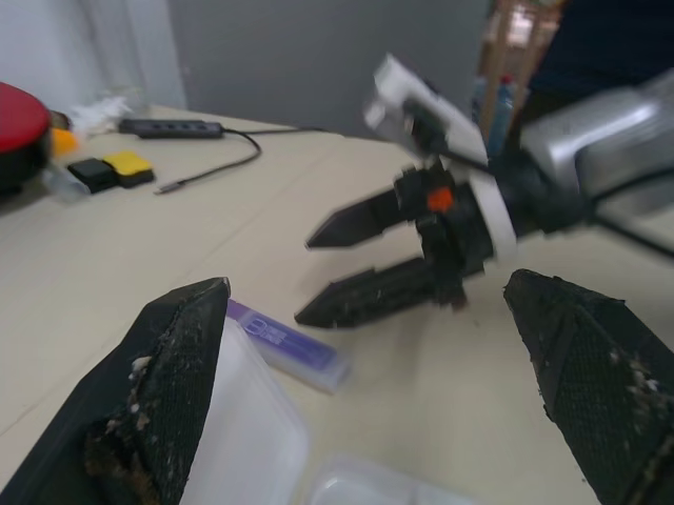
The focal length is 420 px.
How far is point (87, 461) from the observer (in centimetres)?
5.4

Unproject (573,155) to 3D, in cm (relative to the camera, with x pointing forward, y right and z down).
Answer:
(19.7, 11.2, -4.7)

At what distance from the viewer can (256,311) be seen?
284 millimetres

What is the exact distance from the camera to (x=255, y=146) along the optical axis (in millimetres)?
600

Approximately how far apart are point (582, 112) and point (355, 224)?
138 mm

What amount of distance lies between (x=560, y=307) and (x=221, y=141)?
61.3 centimetres

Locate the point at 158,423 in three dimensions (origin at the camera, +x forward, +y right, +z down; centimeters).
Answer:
(6.2, -2.7, 2.5)

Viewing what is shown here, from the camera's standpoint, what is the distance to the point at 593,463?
7.1 centimetres

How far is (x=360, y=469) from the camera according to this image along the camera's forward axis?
0.686 feet

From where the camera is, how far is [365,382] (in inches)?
9.94

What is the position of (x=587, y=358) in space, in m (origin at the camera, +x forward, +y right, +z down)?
(0.072, 0.044, 0.018)

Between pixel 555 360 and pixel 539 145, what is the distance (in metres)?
0.151

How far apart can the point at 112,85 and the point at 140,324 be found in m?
0.733

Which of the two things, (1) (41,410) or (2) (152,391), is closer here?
(2) (152,391)

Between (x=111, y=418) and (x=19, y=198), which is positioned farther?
(x=19, y=198)

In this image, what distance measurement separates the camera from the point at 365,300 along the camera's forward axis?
23.1 cm

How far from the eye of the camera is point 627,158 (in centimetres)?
19.6

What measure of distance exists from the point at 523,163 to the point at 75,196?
1.557ft

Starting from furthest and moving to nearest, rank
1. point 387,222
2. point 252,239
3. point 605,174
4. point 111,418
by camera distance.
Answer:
1. point 252,239
2. point 387,222
3. point 605,174
4. point 111,418

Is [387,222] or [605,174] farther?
[387,222]

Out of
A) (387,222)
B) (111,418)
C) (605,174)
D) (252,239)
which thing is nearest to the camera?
(111,418)

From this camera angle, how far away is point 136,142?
63.1cm

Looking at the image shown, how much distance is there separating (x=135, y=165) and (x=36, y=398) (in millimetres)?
319
